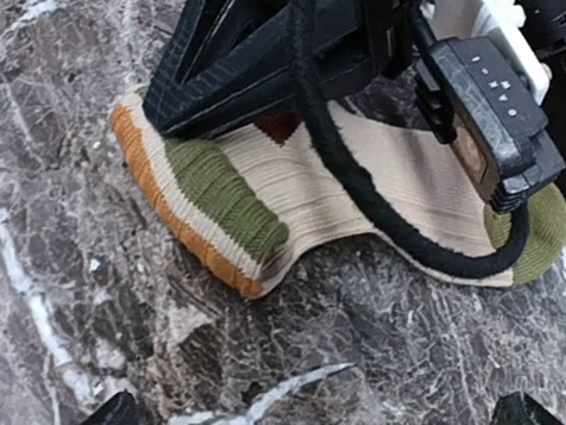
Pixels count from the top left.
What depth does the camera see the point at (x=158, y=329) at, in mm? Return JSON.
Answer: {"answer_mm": 154}
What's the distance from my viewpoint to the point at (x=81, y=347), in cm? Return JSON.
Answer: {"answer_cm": 14.2}
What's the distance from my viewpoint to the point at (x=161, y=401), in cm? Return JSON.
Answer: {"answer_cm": 14.4}
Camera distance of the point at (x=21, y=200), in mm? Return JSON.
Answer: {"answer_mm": 153}
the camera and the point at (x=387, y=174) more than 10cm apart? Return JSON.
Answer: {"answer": true}
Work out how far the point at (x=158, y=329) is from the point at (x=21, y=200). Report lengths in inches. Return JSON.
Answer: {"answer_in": 2.6}
